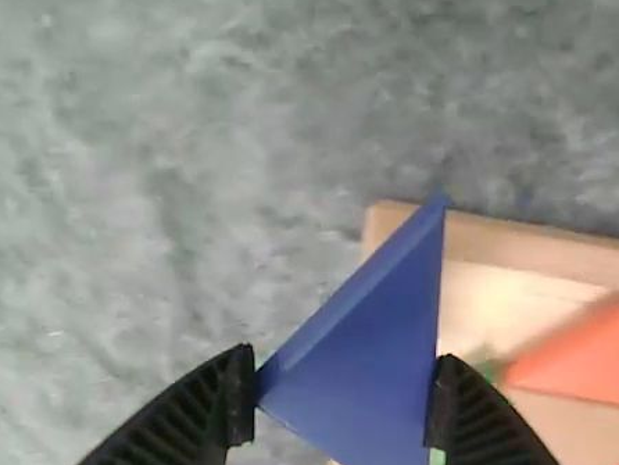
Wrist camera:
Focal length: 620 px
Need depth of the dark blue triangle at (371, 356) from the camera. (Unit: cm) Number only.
12.0
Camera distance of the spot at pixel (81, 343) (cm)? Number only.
19.3
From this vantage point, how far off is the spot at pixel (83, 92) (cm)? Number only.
17.4
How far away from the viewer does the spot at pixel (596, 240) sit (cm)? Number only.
14.5
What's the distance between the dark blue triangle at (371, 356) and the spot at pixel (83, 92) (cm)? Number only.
11.0
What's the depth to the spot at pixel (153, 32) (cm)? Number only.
16.5
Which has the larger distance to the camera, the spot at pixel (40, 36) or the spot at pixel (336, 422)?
spot at pixel (40, 36)
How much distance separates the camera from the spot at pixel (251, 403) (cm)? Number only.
11.7
